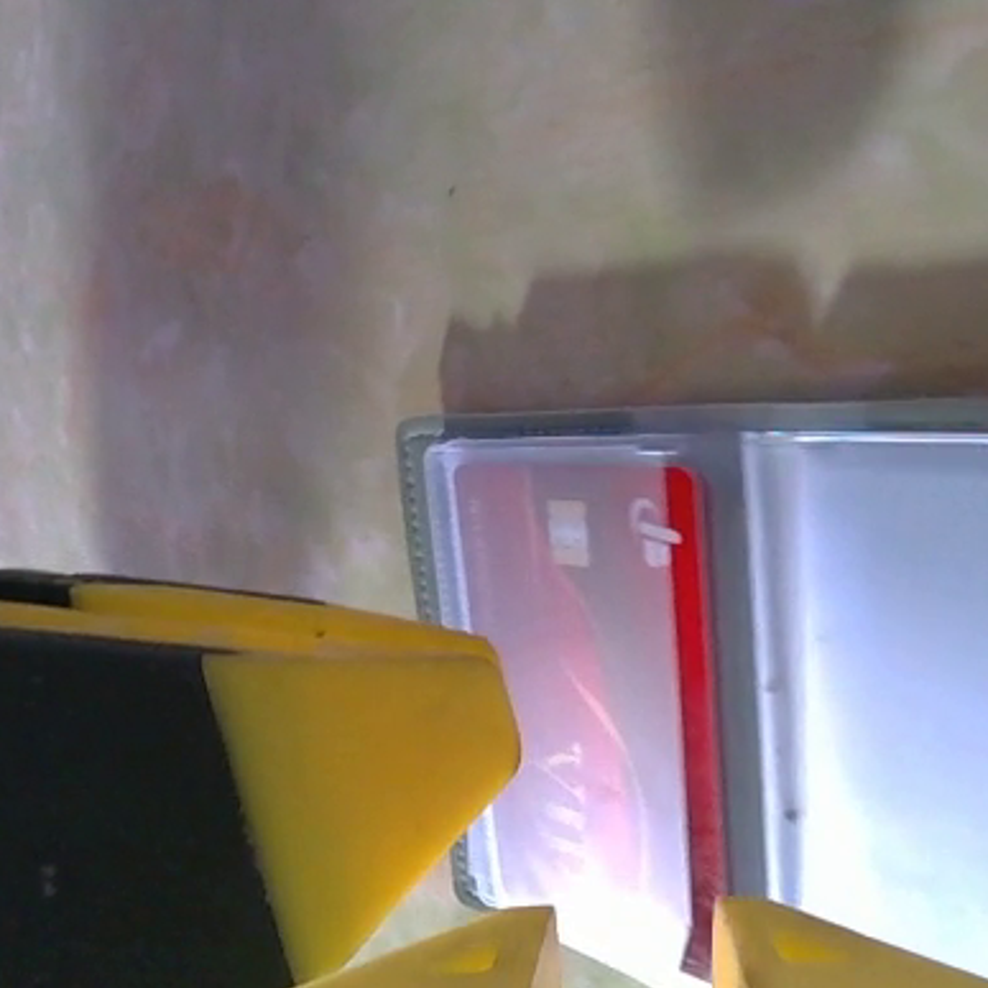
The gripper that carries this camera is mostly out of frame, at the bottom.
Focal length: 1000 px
Measured from the fingertips, the red credit card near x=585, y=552 is eight centimetres away.
